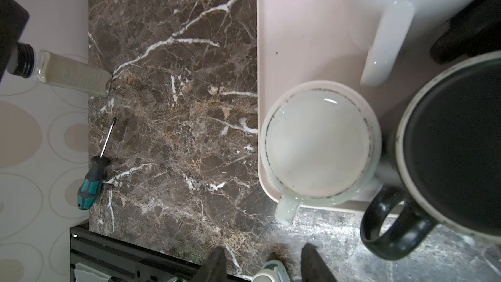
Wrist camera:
> If only the right half of the picture were kept, would the black mug seen at <453, 170> be cropped out?
no
> Pulling the black mug seen at <453, 170> to centre it in the picture: is the leading edge its left or right side?
left
